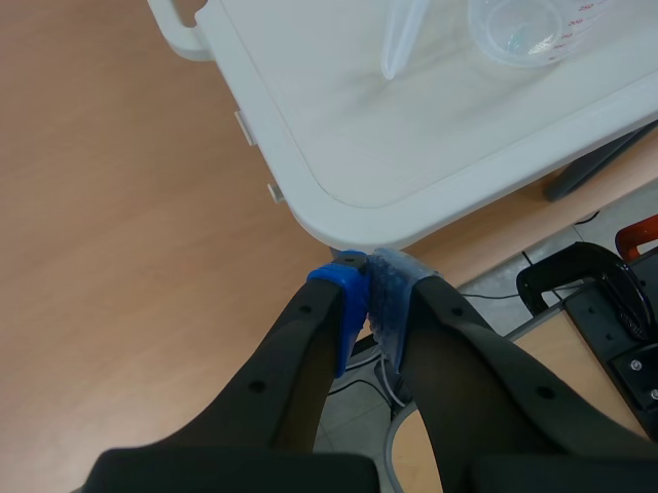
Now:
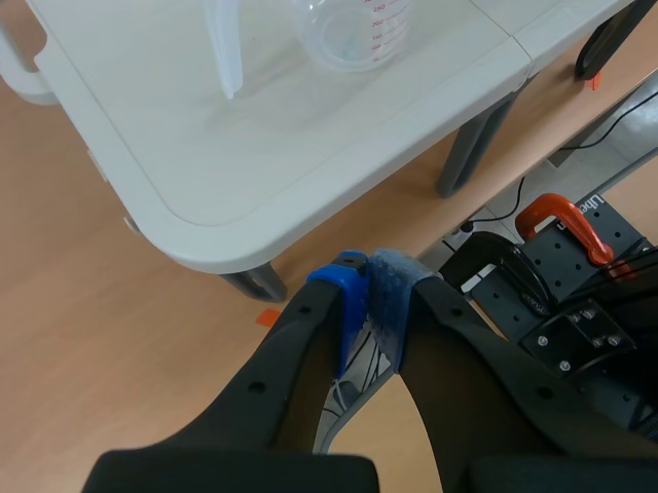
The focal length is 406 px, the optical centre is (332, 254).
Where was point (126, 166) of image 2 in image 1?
[279, 136]
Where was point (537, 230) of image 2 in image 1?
[642, 250]
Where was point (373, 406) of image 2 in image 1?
hidden
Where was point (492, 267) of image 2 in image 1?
[591, 280]
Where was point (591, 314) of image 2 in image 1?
out of view
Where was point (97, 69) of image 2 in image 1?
[256, 32]
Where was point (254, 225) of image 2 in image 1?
[399, 213]
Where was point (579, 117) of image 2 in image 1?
out of view
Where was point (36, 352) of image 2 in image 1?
[132, 290]
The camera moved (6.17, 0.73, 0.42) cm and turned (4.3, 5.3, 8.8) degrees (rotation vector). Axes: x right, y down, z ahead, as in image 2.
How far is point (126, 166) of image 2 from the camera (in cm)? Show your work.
Same point in image 1: (279, 136)
Lens distortion: small
Corrected for the turn = (279, 136) rotated by (-4.3, -5.3, -8.8) degrees = (226, 179)
Parallax in x = 226 − 126 = 100 px
Pixels from centre = 226 − 332 = -106 px
Depth = (focal length × move right − pixels from centre × move ahead) / parallax = (406 × 6.17 − (-106) × 0.42) / 100 = (2505.02 − (-44.52)) / 100 = 2549.54 / 100 = 25.5 cm
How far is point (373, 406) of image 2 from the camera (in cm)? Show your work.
Same point in image 1: hidden, so can't triangulate
Estimated depth ≈ 41.0 cm
